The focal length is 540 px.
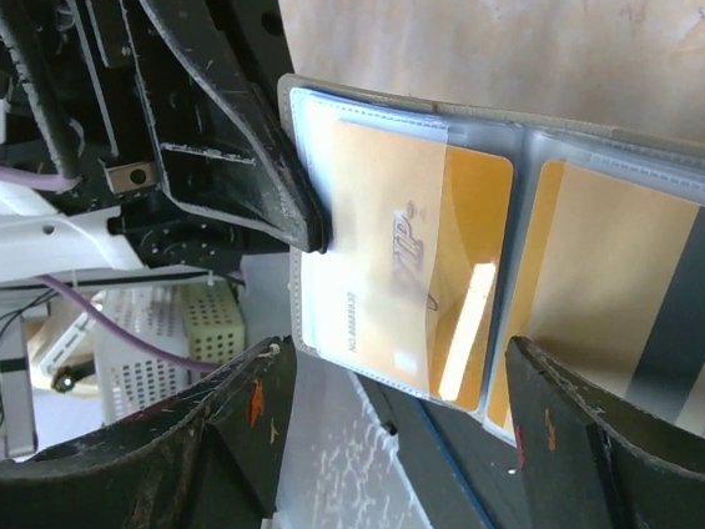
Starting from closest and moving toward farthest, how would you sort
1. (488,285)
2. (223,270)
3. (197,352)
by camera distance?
1. (488,285)
2. (223,270)
3. (197,352)

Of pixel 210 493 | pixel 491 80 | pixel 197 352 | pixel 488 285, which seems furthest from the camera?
pixel 197 352

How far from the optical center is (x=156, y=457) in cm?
7.4

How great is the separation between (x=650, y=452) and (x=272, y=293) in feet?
2.017

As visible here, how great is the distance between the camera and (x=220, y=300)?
0.873 meters

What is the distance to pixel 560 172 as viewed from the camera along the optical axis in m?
0.120

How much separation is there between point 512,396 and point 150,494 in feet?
0.317

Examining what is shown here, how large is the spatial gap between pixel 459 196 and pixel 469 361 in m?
0.050

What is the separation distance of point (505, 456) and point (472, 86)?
17.9 centimetres

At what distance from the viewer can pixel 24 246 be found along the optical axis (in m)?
0.380

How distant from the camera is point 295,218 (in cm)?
17.1

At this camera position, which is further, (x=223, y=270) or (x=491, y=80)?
(x=223, y=270)

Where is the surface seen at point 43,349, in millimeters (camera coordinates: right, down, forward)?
(-709, 199, 1317)

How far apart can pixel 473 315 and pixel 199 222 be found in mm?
292

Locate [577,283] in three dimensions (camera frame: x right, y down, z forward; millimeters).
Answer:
(54, 5, 125)

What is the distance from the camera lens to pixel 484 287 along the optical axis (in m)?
0.145

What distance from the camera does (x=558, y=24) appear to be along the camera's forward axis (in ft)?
0.656

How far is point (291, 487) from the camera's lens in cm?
63.7

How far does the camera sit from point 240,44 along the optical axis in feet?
0.621

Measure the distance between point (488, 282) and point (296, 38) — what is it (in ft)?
1.403

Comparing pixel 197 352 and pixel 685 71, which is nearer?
pixel 685 71

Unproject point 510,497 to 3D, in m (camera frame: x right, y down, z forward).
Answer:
(0.077, 0.113, 0.251)

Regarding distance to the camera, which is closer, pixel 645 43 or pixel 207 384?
pixel 207 384
